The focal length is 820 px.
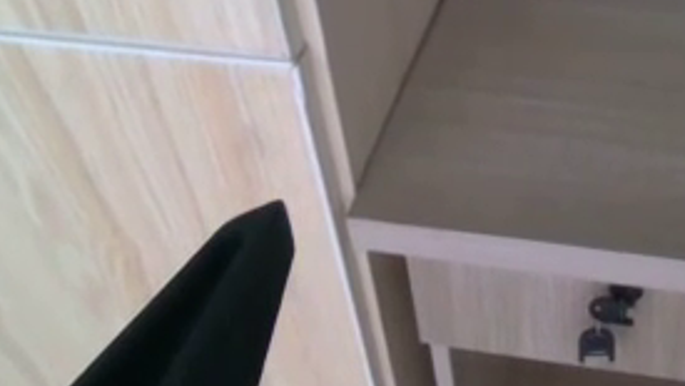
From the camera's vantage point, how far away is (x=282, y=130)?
0.469 m

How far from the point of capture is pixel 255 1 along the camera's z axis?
0.417 m

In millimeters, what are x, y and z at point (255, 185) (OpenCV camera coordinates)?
(-47, -3, 507)

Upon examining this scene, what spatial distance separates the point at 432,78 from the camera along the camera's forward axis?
0.582 meters

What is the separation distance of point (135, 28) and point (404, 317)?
0.901 ft

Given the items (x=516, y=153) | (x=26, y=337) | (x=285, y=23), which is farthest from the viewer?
(x=26, y=337)

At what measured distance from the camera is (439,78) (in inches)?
22.86

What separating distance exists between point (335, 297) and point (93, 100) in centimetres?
18.4

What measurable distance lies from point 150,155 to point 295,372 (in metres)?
0.211

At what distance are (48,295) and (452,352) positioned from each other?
0.963 ft

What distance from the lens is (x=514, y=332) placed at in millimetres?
541

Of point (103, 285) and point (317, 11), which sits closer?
point (317, 11)

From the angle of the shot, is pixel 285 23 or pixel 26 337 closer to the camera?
pixel 285 23

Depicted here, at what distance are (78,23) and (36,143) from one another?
0.104m

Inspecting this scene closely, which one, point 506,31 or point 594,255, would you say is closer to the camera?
point 594,255

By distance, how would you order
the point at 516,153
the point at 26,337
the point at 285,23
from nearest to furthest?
1. the point at 285,23
2. the point at 516,153
3. the point at 26,337

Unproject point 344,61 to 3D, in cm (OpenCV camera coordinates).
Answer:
(0.4, -7.1, 47.5)

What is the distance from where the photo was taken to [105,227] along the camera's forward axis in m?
0.581

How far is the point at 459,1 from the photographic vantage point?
2.100ft

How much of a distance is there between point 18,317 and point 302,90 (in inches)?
14.38

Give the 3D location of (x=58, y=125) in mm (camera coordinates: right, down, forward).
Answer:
(-155, -36, 523)

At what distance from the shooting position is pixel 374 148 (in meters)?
0.541

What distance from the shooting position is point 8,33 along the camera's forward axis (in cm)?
48.6
